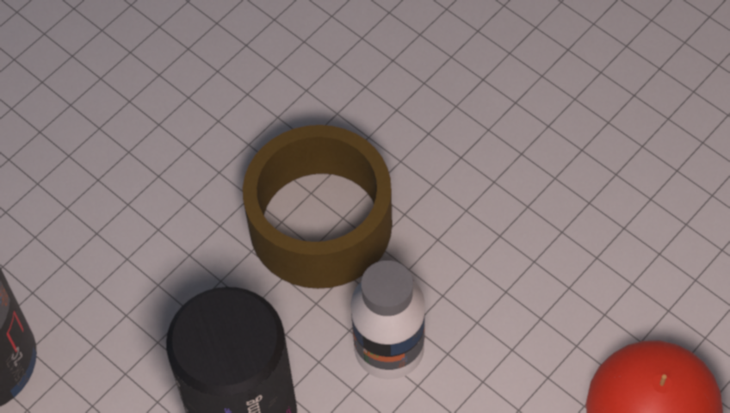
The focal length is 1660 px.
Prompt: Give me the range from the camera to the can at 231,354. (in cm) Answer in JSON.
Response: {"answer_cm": 91.0}

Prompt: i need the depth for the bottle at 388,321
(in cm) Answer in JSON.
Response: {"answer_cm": 97.0}

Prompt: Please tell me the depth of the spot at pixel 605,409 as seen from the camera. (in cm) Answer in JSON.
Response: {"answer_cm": 95.6}

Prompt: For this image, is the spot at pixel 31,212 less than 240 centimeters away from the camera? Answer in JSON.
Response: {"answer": true}

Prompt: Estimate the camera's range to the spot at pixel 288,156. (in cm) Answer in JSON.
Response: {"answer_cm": 107.3}

